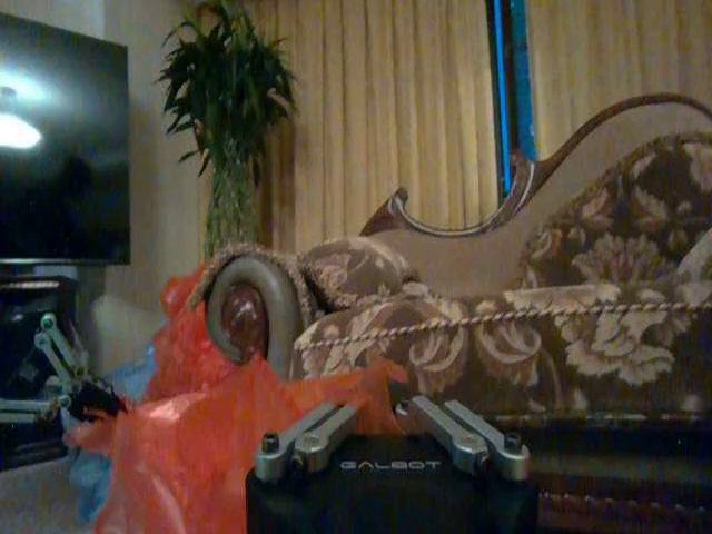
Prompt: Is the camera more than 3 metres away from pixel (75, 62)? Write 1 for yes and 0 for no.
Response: 0

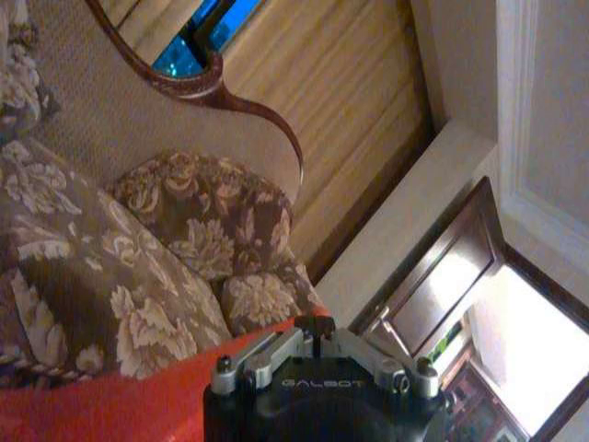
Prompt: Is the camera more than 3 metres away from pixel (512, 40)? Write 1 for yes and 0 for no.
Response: 0

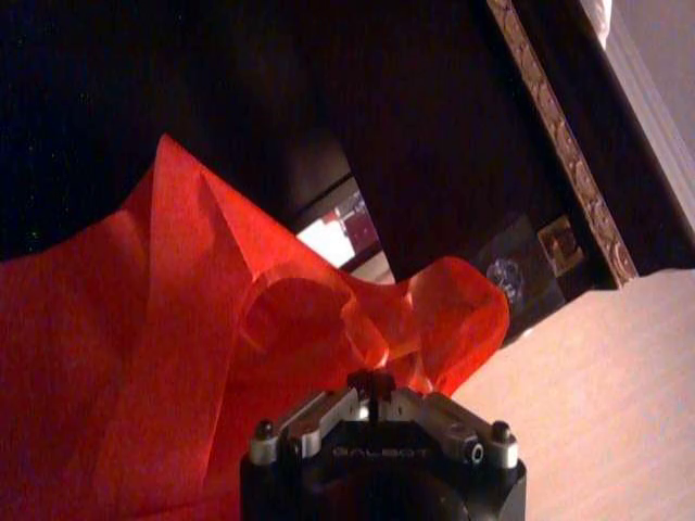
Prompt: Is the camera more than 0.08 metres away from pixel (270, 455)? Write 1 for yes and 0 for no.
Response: 1

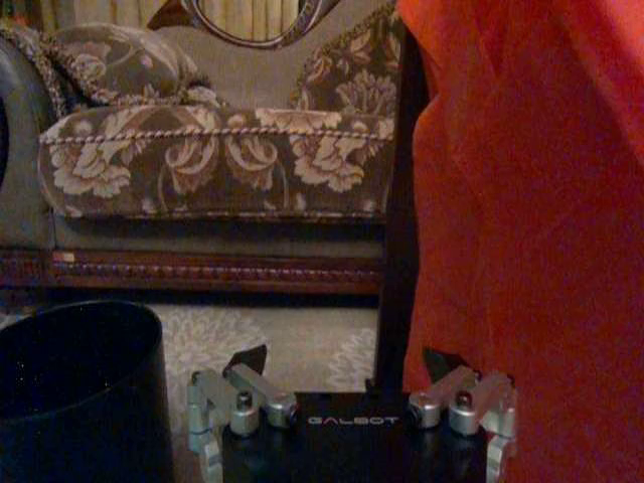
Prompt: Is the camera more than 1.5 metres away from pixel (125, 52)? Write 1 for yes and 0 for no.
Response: 0

